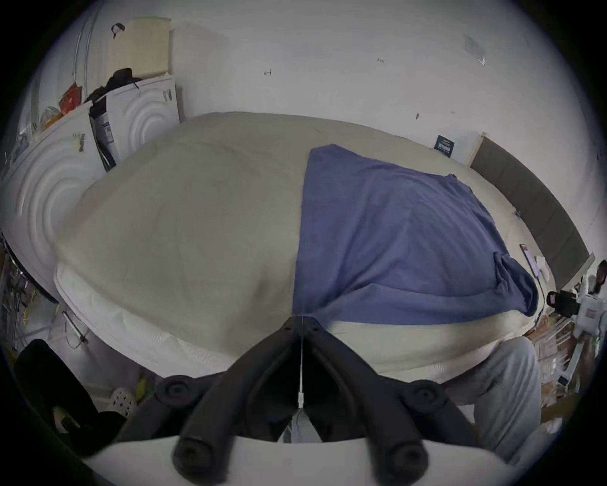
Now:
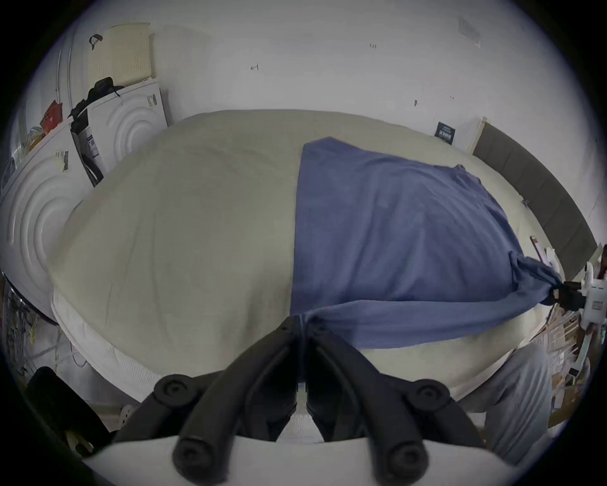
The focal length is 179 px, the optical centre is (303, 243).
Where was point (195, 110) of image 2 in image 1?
[207, 109]
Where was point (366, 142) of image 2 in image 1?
[366, 151]
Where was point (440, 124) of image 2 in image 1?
[440, 137]
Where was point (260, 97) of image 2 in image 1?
[271, 101]
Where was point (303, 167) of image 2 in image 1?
[309, 169]
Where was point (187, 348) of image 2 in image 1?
[201, 306]
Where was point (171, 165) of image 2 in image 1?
[188, 157]
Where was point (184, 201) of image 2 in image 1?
[203, 189]
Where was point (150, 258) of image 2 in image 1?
[170, 233]
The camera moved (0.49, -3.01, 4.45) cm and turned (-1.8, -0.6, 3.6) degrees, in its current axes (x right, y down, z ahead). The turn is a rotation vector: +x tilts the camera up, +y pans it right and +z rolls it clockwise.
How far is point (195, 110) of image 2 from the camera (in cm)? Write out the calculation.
Match in image 1: (207, 109)
Lens distortion: too large to triangulate
Estimated depth ~ 80.3 cm
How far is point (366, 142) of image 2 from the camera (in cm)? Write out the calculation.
Match in image 1: (366, 151)
Lens distortion: too large to triangulate
Estimated depth ~ 46.0 cm
